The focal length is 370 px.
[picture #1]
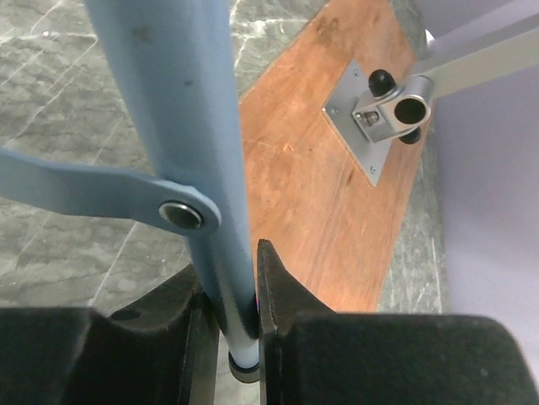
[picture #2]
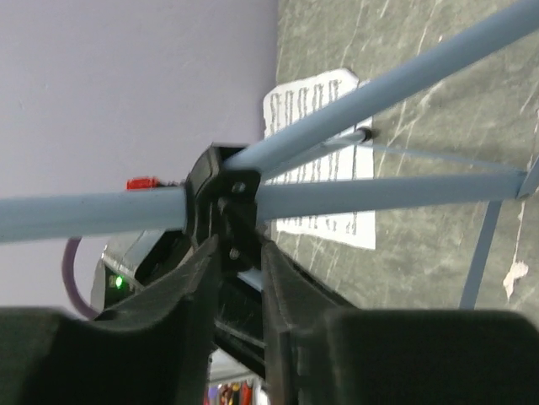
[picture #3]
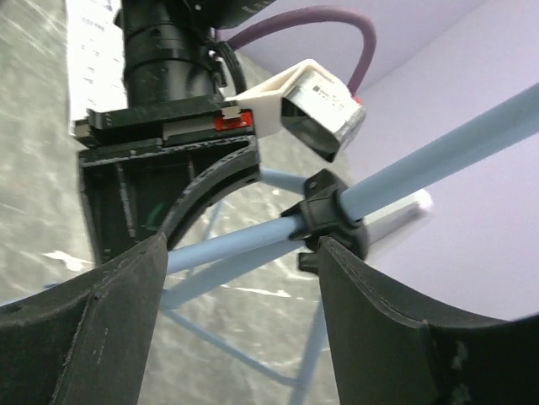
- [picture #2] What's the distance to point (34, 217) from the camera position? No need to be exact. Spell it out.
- Thirteen centimetres
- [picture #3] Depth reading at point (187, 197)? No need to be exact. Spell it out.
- Twenty centimetres
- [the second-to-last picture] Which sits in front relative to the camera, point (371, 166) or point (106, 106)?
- Point (371, 166)
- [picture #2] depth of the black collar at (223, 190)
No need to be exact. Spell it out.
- Fourteen centimetres
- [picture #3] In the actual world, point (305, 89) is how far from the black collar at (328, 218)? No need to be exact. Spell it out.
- Seven centimetres
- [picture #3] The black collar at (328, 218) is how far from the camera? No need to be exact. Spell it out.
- Twenty-one centimetres
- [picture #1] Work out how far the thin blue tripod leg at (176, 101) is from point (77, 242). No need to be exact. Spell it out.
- Sixteen centimetres
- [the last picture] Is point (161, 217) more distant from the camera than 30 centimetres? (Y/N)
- N
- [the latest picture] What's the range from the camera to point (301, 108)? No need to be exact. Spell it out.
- Nineteen centimetres
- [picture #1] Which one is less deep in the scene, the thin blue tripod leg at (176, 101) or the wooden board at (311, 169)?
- The thin blue tripod leg
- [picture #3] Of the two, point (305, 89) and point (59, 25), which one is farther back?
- Point (59, 25)
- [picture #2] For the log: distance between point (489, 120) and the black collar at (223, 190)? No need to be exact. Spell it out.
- Twenty-seven centimetres
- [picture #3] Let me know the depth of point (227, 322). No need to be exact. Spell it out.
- Forty-four centimetres
